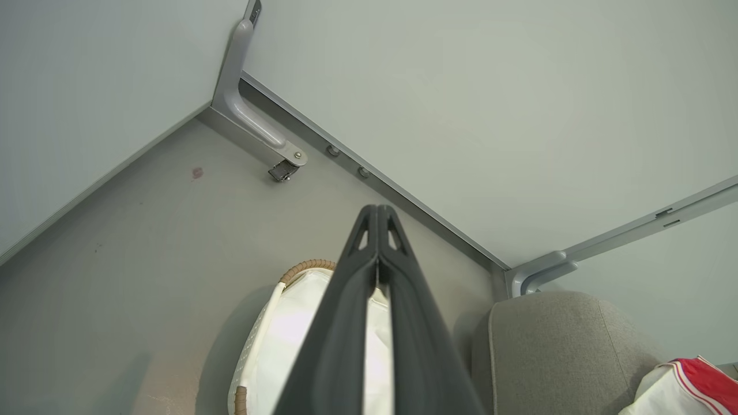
[request] Depth of the point at (90, 370) from the viewer?
[reply] roughly 31.3 cm
[request] The point at (445, 136) — depth?
[reply] roughly 61.9 cm
[request] How far away does the point at (215, 326) sit from the point where this was shot?
[reply] roughly 41.4 cm
